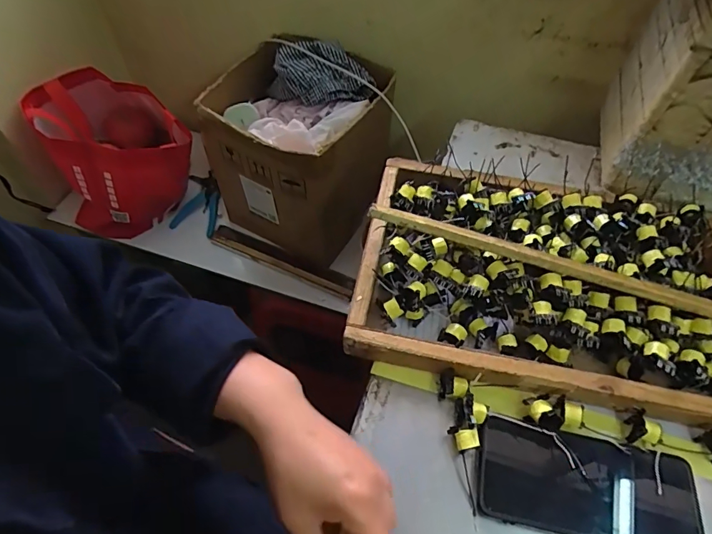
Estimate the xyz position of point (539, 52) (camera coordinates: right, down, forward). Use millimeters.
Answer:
(252, -296, 618)

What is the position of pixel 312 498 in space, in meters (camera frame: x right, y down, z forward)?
(-0.027, 0.145, 0.280)

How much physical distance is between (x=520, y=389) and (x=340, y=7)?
0.73 meters

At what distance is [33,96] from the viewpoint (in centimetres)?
73.7

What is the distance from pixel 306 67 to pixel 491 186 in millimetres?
353

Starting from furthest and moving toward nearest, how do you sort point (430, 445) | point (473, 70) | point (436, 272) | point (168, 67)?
point (168, 67), point (473, 70), point (436, 272), point (430, 445)

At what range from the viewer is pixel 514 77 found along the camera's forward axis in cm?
65.6

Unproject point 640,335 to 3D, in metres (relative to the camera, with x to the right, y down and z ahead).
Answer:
(0.246, 0.060, 0.389)

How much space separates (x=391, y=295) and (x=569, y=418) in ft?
0.59

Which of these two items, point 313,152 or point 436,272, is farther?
point 313,152

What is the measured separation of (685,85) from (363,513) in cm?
46.0

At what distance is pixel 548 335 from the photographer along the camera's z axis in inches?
15.83

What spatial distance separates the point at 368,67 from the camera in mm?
683

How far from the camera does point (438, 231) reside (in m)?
0.40

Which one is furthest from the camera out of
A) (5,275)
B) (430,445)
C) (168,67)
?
(168,67)

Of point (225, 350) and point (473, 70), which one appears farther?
point (473, 70)

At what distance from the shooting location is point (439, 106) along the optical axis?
2.391ft

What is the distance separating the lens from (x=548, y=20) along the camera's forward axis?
582 millimetres

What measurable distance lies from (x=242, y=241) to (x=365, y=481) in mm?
573

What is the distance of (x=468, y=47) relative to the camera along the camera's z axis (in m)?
0.64

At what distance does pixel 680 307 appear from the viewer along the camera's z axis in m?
0.38

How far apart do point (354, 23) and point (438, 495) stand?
0.83 m

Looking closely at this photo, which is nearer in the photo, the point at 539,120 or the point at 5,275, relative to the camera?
the point at 5,275
